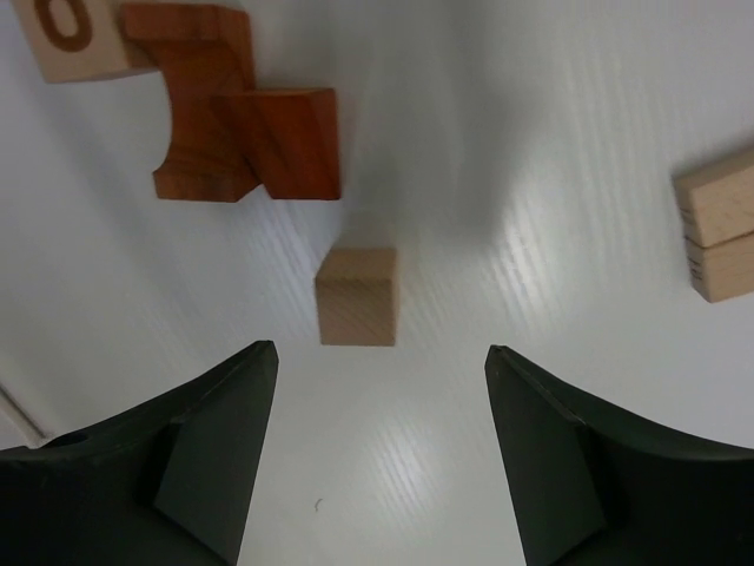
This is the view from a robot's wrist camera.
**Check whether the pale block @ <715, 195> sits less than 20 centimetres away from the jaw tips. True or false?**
true

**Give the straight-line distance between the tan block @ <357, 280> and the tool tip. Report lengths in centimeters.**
3.2 centimetres away.

